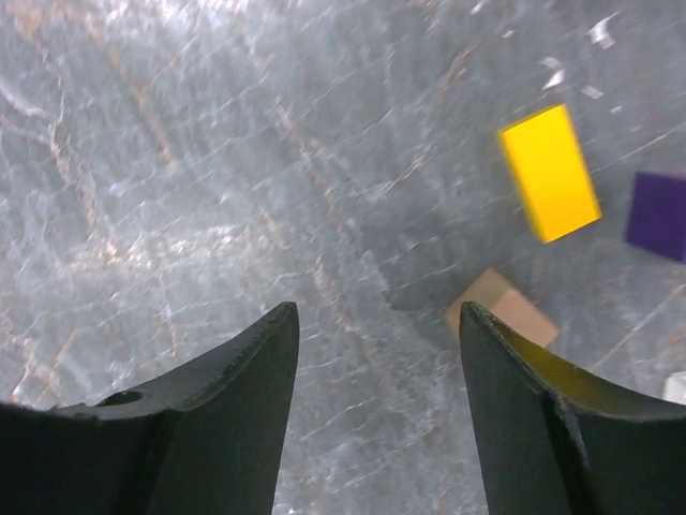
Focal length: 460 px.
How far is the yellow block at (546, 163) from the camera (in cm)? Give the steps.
Actual size: about 5.0 cm
Edges: (530, 117), (571, 231)
Apparent size = sqrt((571 - 530)^2 + (231 - 117)^2) = 121 px
Distance = focal length * actual size / apparent size = 460 * 5.0 / 121 = 19.0 cm
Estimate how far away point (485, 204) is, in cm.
19.9
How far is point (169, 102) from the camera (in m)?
0.176
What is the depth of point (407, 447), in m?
0.228
